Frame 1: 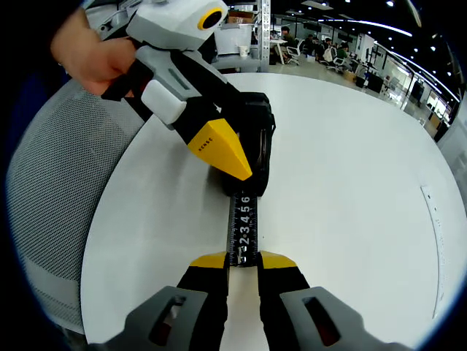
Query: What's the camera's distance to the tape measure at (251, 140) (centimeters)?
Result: The tape measure at (251, 140) sits about 12.0 cm away.
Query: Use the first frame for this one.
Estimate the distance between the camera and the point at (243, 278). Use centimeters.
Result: I'd say 11.3 cm.
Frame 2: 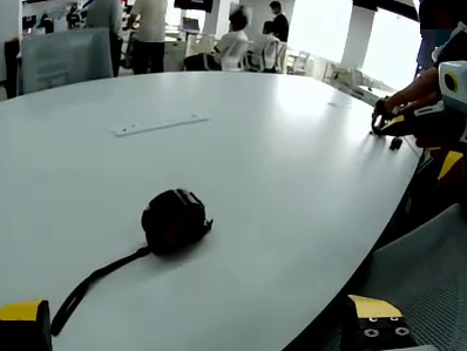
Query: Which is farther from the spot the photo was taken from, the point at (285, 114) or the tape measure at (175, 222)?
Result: The point at (285, 114).
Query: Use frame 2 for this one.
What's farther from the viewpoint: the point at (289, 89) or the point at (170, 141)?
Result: The point at (289, 89) is farther.
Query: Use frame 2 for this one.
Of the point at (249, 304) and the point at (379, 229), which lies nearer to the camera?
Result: It looks like the point at (249, 304) is nearer.
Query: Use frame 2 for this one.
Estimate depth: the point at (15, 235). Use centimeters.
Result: I'd estimate 26.9 cm.
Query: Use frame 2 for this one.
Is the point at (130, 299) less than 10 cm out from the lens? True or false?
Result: False.
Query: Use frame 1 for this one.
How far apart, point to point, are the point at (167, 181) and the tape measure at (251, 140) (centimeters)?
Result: About 11.9 cm, straight-line.
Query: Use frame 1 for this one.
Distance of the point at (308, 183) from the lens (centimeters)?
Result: Its depth is about 16.5 cm.
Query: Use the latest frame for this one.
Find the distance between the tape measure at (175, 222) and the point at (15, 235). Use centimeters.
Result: My estimate is 26.7 cm.
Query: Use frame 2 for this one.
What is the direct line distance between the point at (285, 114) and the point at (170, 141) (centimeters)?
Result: My estimate is 50.0 cm.
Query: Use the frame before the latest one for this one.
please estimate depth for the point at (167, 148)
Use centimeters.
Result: Somewhere near 21.4 cm.
